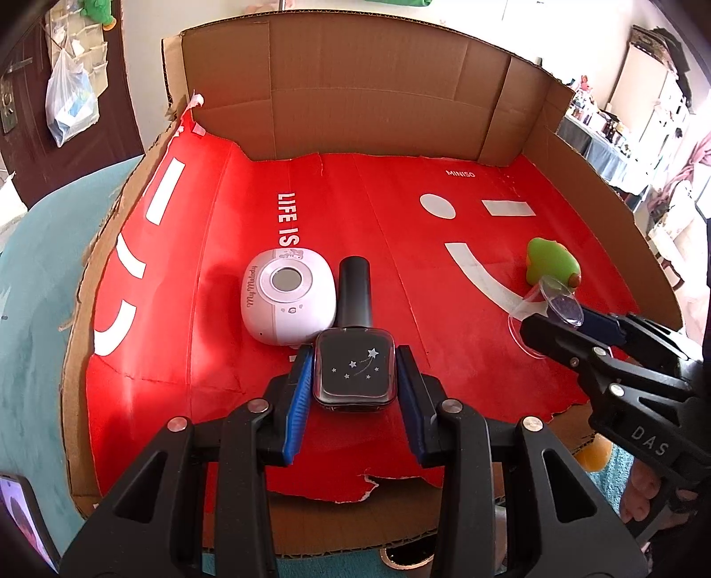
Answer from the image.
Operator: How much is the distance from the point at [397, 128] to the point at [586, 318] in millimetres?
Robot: 220
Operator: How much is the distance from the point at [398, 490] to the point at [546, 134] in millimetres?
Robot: 343
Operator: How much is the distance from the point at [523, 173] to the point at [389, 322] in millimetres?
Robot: 261
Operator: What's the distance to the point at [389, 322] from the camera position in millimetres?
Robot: 144
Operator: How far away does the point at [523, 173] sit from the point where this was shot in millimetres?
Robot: 258
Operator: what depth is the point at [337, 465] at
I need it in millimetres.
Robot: 95
